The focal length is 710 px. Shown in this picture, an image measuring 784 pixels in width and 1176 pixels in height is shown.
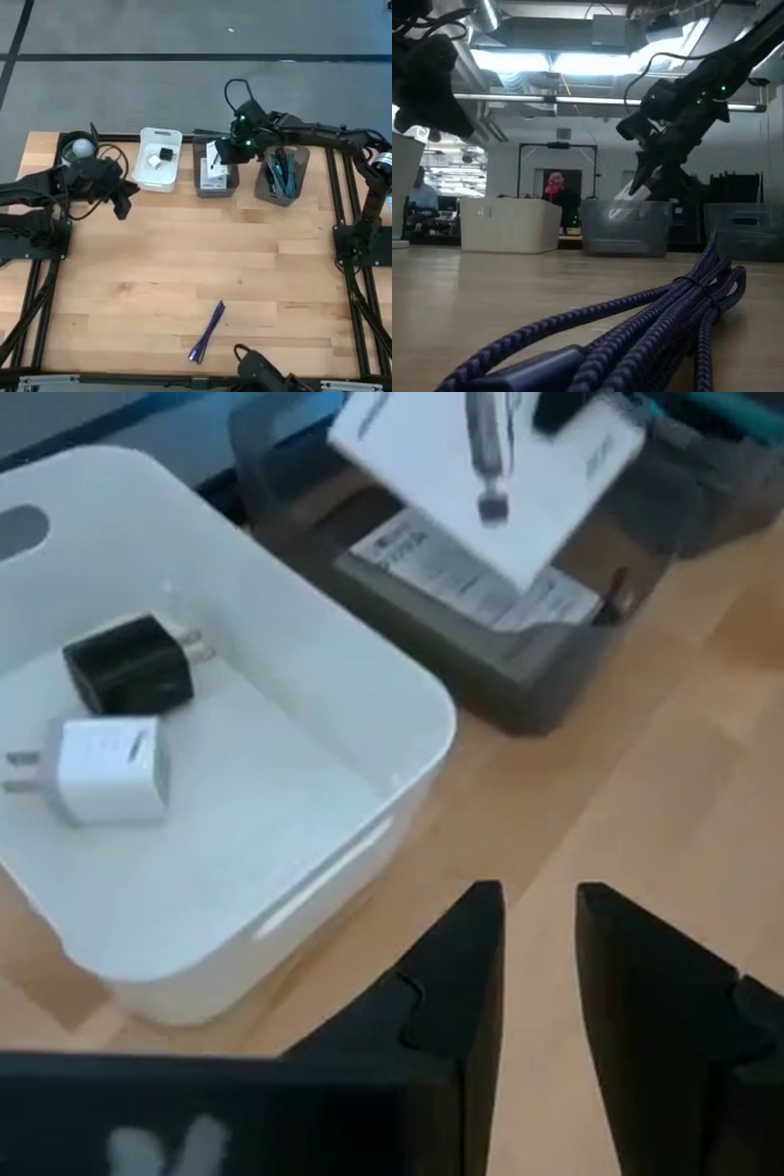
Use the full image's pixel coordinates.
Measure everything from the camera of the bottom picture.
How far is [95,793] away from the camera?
10.40 inches

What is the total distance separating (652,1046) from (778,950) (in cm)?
26.3

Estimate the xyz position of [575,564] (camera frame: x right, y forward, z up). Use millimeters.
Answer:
(108, 404, 127)

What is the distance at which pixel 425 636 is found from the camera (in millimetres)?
316

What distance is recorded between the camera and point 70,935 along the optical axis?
10.21 inches

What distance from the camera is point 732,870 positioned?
1.009 ft

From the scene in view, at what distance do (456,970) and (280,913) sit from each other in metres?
0.141

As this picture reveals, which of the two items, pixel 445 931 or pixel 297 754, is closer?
pixel 445 931

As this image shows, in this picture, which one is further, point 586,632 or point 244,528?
point 244,528

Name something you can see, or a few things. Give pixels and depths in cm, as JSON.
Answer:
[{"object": "black cube", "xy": [131, 661], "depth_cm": 28.9}, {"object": "white cube", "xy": [103, 770], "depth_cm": 26.2}]

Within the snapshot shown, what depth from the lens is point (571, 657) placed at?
313mm

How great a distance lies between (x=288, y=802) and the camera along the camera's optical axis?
0.981 feet

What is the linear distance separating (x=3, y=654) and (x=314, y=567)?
5.39 inches

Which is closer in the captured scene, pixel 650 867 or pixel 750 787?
pixel 650 867

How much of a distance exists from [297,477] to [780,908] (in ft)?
1.056

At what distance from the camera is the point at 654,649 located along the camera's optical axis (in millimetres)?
382

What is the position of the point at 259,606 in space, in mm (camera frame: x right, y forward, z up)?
(-51, 282, 69)

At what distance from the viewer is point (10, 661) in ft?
1.034
